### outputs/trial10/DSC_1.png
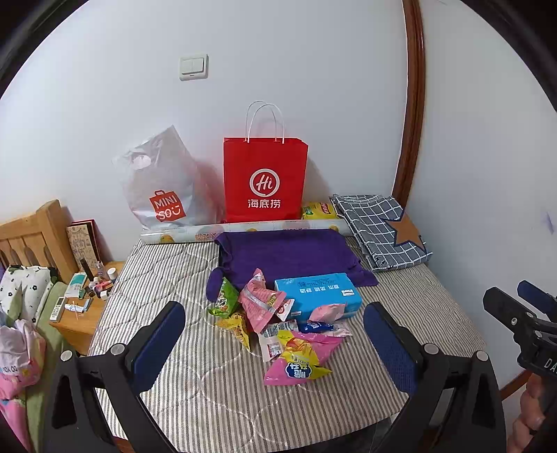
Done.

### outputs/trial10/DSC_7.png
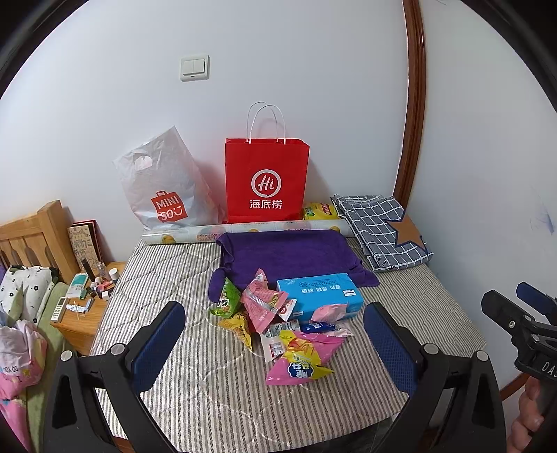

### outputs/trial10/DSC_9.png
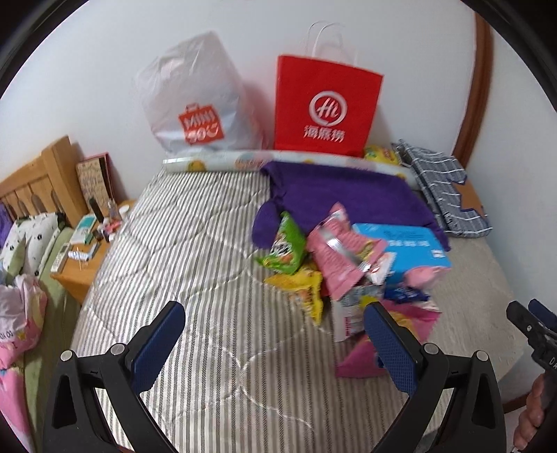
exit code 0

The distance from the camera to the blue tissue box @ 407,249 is 249 millimetres.
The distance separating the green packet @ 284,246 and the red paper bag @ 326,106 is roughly 358 millimetres.
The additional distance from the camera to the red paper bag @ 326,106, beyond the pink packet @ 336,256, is 180 millimetres.
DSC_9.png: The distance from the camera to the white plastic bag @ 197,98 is 337 millimetres.
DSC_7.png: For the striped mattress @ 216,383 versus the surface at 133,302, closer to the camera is the striped mattress @ 216,383.
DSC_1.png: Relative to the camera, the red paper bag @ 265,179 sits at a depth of 582 millimetres.
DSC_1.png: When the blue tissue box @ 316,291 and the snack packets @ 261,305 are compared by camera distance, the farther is the blue tissue box.
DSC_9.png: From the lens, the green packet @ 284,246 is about 246 millimetres away.
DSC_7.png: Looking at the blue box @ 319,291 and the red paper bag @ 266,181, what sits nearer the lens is the blue box.
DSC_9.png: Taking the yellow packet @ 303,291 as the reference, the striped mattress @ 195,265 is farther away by 63 millimetres.
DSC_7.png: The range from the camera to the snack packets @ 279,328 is 345 millimetres.
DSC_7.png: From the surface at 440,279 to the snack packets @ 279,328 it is 653 millimetres.
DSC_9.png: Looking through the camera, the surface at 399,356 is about 67 millimetres away.
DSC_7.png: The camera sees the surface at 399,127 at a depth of 652 millimetres.
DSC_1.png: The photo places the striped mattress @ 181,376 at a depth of 275 millimetres.
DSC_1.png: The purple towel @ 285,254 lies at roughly 567 millimetres from the camera.
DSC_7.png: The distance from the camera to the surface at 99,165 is 539 millimetres.
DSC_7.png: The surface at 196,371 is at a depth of 288 millimetres.
